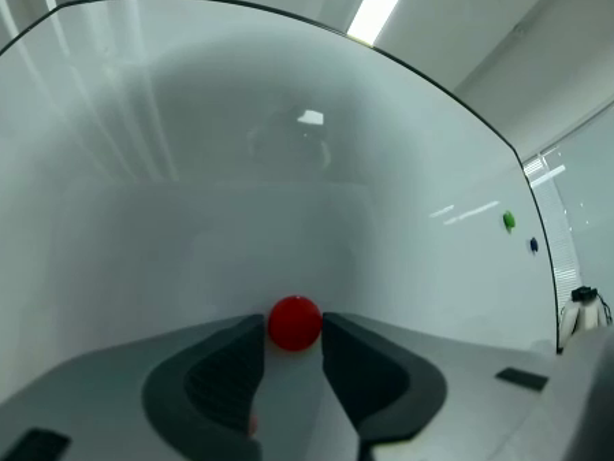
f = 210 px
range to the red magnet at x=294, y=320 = 3.6 inches
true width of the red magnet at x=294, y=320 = 1.1 inches
